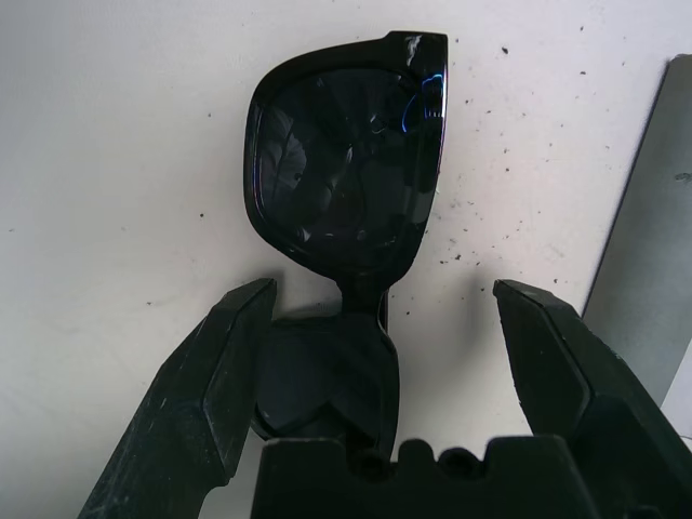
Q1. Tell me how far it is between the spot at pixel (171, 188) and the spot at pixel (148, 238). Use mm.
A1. 16 mm

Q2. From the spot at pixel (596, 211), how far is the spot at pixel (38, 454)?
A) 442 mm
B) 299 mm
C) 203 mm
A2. C) 203 mm

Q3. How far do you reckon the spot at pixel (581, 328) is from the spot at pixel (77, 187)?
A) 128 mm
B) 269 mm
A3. A) 128 mm

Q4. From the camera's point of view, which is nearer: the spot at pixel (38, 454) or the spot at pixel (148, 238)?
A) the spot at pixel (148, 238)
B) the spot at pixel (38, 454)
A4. A) the spot at pixel (148, 238)

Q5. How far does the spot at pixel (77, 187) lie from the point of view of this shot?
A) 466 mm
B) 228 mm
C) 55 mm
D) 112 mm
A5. D) 112 mm

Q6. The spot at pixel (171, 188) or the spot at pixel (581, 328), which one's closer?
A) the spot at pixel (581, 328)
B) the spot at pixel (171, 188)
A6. A) the spot at pixel (581, 328)

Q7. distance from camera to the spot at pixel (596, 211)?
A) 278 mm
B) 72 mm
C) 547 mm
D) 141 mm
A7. D) 141 mm

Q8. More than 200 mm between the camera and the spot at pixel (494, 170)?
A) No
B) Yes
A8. A) No

